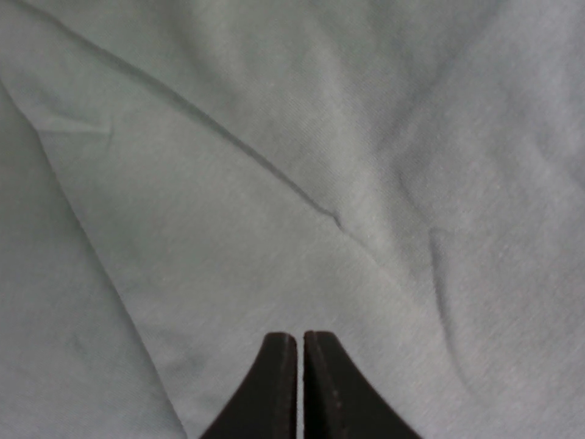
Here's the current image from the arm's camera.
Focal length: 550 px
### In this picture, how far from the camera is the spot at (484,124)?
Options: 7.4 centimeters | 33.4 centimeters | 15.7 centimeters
15.7 centimeters

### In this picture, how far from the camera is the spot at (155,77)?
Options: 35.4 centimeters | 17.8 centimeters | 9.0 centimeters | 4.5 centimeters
17.8 centimeters

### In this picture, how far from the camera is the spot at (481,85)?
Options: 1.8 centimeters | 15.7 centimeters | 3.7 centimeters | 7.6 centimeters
15.7 centimeters

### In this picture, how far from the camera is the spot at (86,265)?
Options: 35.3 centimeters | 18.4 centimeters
18.4 centimeters

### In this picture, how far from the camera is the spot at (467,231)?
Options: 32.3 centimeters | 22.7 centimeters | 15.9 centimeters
15.9 centimeters

